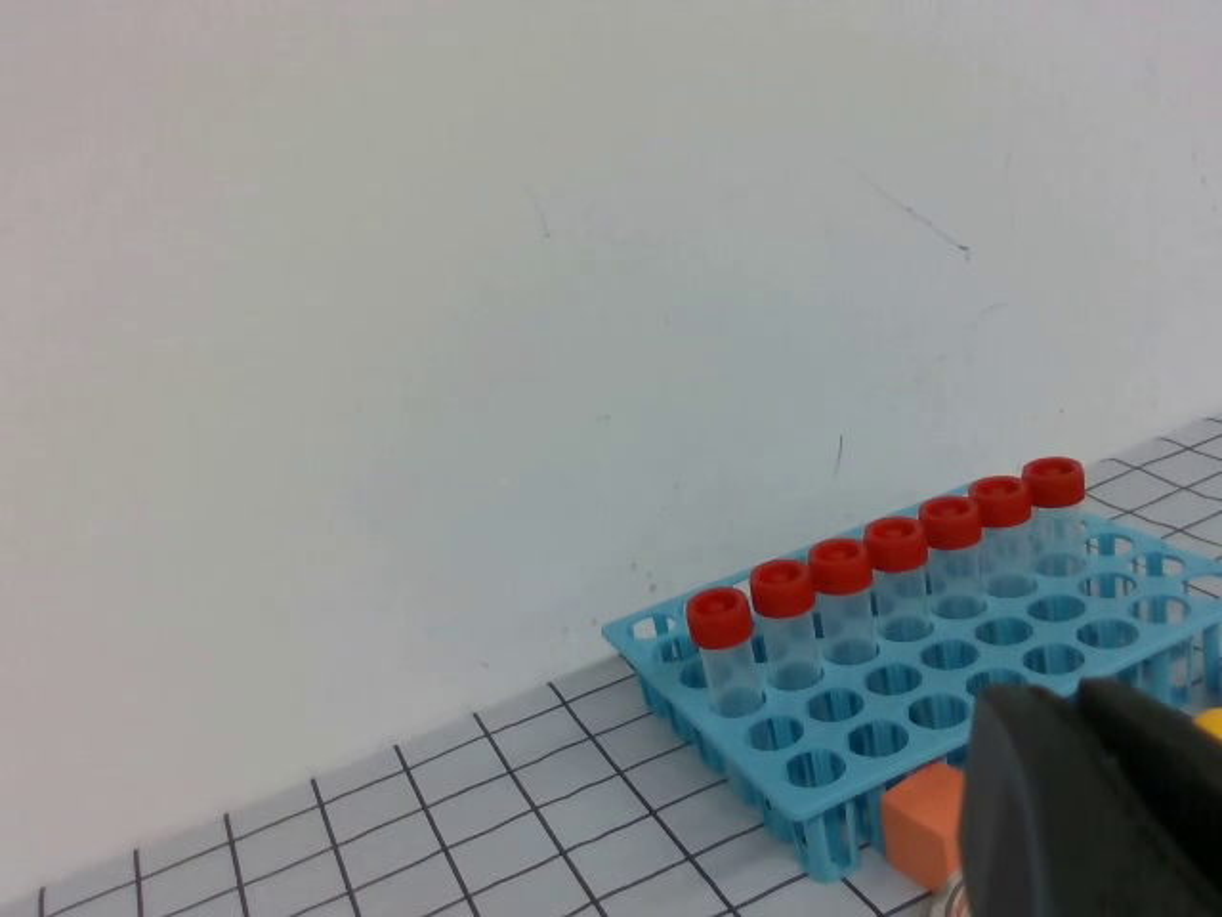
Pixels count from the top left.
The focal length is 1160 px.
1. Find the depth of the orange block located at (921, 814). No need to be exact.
By my estimate, the orange block located at (921, 814) is 48 cm from the camera.
